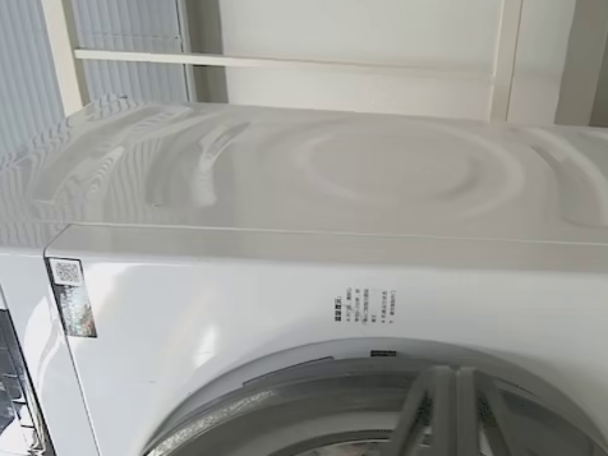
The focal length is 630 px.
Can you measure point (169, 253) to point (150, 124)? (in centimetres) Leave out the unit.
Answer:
24
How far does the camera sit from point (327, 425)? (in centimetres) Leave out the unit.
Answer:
48
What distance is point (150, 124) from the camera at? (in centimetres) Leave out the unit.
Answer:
65
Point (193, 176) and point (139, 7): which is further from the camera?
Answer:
point (139, 7)
